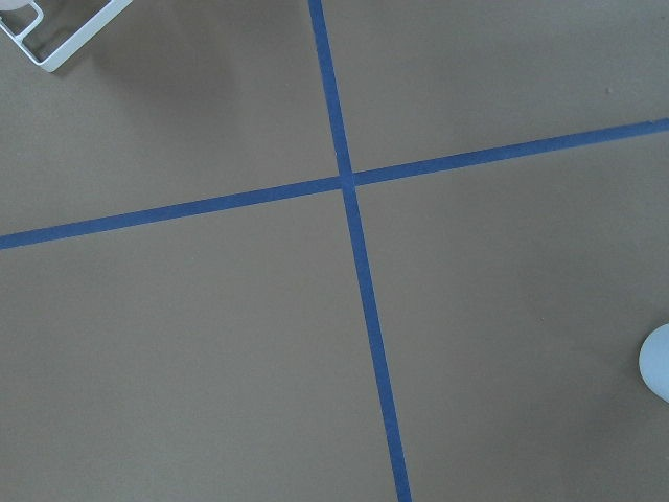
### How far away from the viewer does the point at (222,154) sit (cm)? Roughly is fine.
Roughly 36 centimeters from the viewpoint.

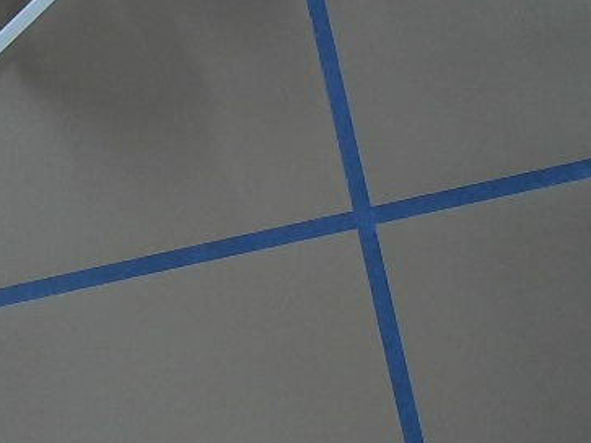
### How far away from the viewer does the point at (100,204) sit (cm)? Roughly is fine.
Roughly 42 centimeters from the viewpoint.

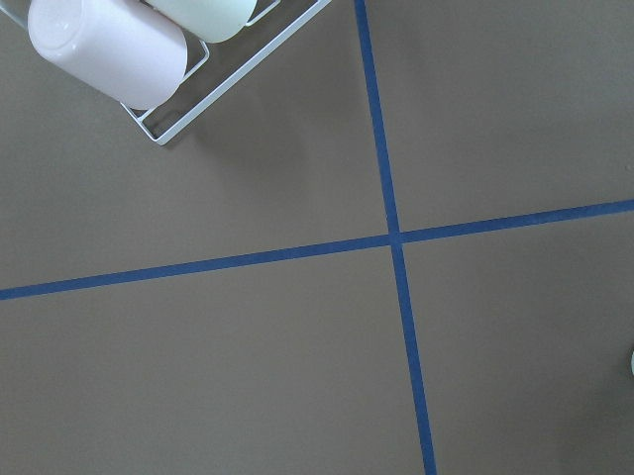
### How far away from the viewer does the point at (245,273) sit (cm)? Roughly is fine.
Roughly 42 centimeters from the viewpoint.

